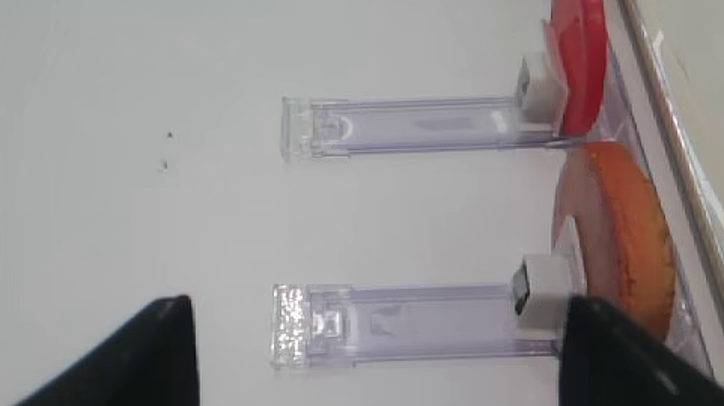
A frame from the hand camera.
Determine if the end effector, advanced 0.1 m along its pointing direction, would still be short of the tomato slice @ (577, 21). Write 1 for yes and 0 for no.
1
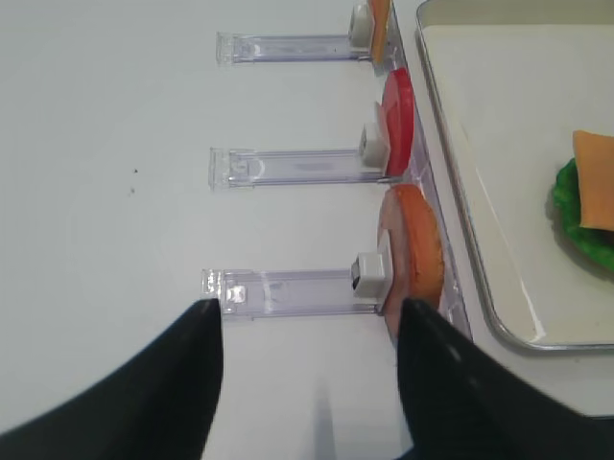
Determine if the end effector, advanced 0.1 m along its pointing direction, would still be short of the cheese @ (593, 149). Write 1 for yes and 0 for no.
1
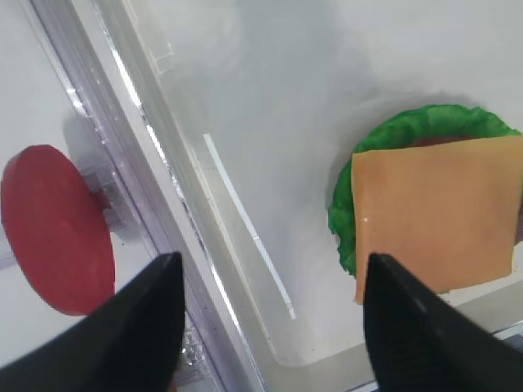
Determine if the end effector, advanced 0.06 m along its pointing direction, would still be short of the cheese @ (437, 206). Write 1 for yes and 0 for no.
1
